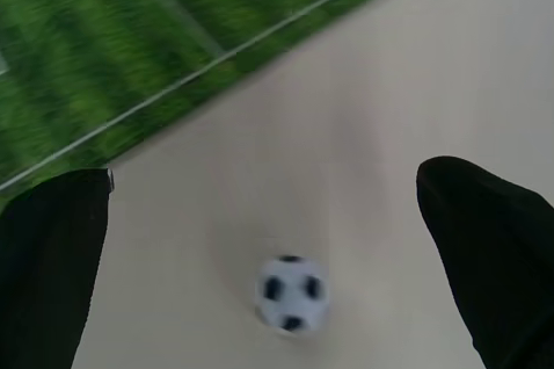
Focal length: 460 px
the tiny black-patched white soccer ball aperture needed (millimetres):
22
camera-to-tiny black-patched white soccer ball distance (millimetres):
138
